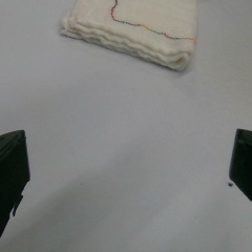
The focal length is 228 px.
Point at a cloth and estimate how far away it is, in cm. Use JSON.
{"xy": [134, 27], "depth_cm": 23.2}
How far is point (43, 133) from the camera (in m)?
0.154
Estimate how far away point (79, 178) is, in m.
0.138
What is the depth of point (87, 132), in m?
0.160
